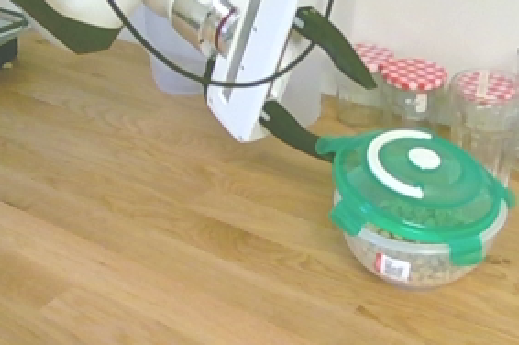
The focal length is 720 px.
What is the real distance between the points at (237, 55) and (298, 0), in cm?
10.2
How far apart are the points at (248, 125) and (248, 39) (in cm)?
9.1
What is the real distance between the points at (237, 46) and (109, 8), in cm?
12.9
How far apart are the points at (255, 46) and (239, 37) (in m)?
0.03
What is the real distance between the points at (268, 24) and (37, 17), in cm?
20.6
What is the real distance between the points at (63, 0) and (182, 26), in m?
0.13
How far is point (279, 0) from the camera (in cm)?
67.3
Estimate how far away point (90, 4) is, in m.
0.66
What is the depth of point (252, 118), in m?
0.74
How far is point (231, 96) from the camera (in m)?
0.75
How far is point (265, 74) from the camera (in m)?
0.71
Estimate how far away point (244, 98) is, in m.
0.74
